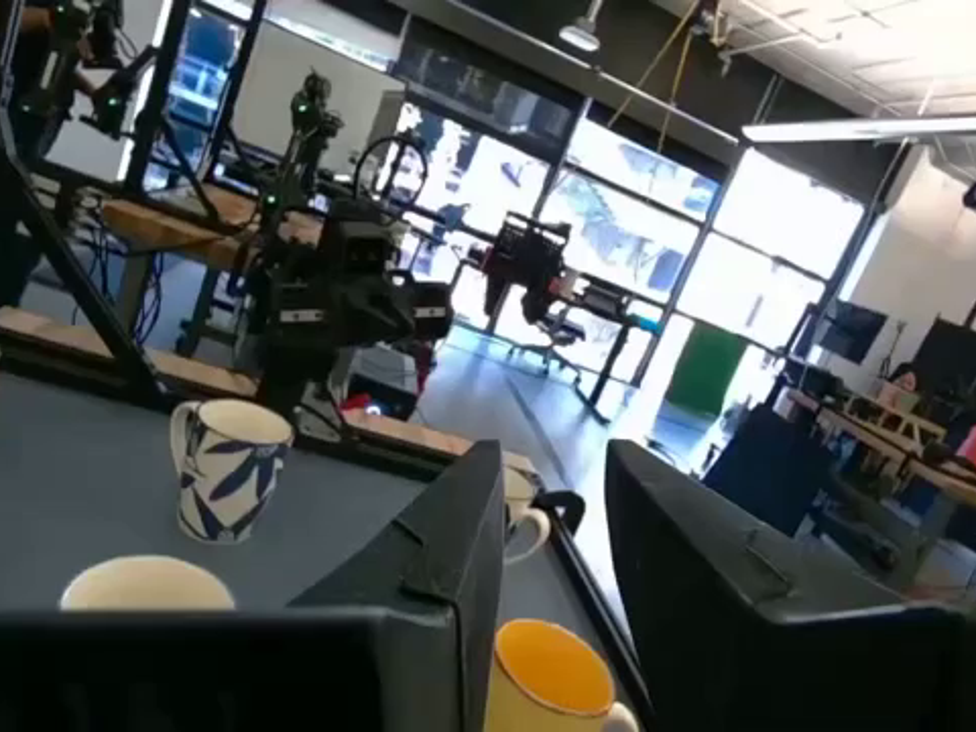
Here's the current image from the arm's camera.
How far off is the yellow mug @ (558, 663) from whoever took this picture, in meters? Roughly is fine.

Approx. 0.46 m.

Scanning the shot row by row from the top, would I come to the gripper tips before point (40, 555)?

Yes.

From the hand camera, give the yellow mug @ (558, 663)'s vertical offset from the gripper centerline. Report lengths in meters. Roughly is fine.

Down 0.30 m.

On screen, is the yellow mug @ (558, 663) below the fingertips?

Yes.

